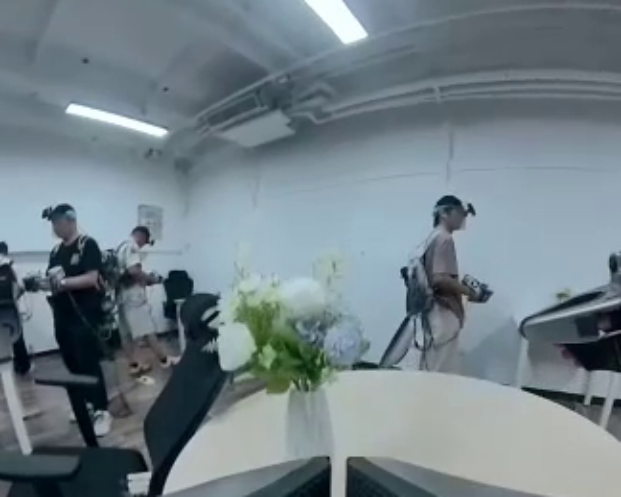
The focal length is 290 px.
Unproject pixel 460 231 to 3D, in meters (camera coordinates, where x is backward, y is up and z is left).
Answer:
(-2.555, 0.205, -1.396)

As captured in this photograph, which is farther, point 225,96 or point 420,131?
point 225,96

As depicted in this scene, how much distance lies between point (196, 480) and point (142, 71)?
393.2cm

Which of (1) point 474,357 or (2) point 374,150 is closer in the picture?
(1) point 474,357

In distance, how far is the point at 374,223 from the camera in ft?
9.994

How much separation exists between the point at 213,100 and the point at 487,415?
13.987 feet

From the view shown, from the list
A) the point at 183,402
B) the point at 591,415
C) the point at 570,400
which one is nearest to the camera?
the point at 183,402

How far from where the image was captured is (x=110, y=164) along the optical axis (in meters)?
3.900

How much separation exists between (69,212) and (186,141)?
2.735 metres

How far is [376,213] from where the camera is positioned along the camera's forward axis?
9.991 ft

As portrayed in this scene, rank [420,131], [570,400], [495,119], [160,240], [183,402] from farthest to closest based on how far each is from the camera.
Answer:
[160,240], [420,131], [495,119], [570,400], [183,402]

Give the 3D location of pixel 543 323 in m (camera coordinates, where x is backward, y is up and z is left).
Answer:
(-0.240, -0.066, -0.241)

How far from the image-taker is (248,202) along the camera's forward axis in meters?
4.124

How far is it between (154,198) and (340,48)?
3.633 meters

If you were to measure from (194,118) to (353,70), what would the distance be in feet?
6.102

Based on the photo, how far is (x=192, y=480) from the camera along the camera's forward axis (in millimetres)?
384

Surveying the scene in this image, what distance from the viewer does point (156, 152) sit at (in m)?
4.177

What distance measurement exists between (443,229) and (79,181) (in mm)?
4468

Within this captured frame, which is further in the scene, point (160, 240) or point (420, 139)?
point (160, 240)

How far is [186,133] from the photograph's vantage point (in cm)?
411.4

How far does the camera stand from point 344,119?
338.7 centimetres

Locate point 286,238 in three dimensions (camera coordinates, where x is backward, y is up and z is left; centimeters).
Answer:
(-368.1, 12.4, 30.0)

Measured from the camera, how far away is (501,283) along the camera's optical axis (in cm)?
229.7
